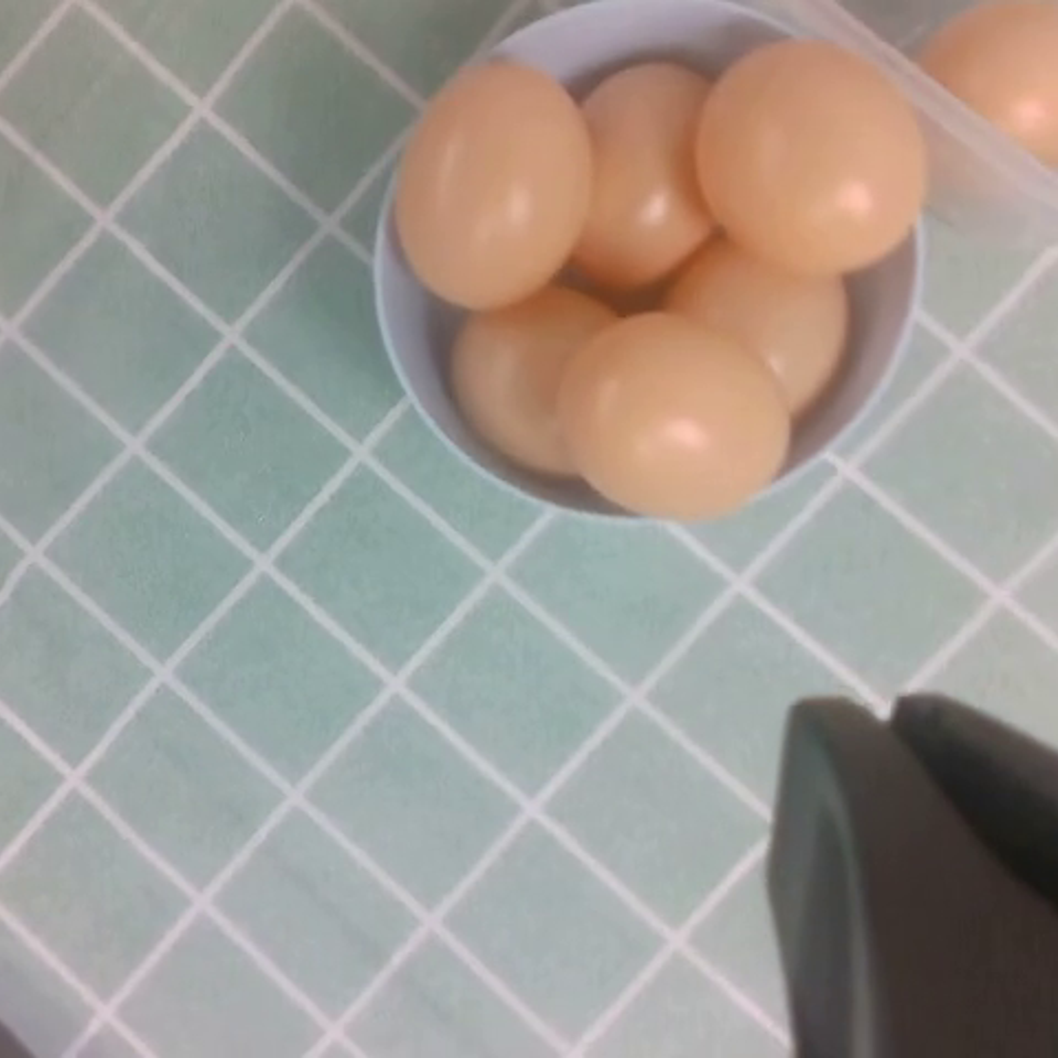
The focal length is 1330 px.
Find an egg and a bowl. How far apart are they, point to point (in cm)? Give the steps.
Egg: pixel (499, 155), depth: about 28.5 cm
Bowl: pixel (587, 42), depth: about 31.3 cm
Difference across the image: about 4.1 cm
Depth difference = 31.3 - 28.5 = 2.8 cm
Distance = sqrt(difference across the image^2 + depth difference^2) = sqrt(4.1^2 + 2.8^2) = 5.0 cm
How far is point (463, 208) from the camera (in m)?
0.289
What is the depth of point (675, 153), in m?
0.302
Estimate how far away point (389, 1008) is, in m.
0.349
